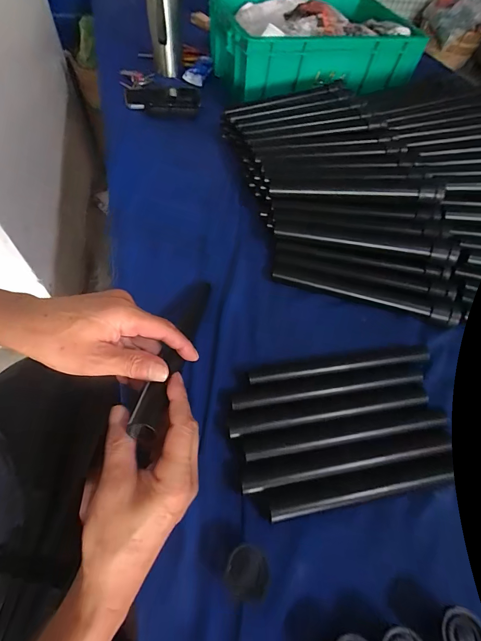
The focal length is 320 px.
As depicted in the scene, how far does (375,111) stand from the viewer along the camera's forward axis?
0.586m

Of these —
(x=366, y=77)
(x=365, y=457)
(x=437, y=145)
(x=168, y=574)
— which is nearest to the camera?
(x=168, y=574)

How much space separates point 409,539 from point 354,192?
1.408ft

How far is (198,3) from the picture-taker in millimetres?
981

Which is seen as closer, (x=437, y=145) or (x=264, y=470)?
(x=264, y=470)

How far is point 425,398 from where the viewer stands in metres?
0.353

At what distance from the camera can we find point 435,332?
410 mm

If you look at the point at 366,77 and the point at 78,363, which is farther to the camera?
the point at 366,77

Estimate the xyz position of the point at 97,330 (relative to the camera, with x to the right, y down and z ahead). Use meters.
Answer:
(-0.114, 0.008, 0.257)

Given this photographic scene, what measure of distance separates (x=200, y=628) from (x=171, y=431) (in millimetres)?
159

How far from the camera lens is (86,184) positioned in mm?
1449

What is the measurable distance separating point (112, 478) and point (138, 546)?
1.92 inches

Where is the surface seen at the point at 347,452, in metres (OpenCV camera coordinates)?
(0.106, 0.130, 0.315)

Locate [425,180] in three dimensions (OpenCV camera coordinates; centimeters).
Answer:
(27.1, -20.5, 47.0)

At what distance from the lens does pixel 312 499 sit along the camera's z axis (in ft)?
0.944

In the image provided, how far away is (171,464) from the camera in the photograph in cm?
24.0

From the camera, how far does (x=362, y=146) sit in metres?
0.531

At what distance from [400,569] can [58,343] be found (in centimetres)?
35.1

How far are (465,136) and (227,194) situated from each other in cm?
40.7

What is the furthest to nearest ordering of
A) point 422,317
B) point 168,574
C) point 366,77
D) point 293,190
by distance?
point 366,77, point 293,190, point 422,317, point 168,574

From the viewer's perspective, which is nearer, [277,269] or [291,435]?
[291,435]

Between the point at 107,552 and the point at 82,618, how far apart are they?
0.129ft

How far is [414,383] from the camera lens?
14.23 inches
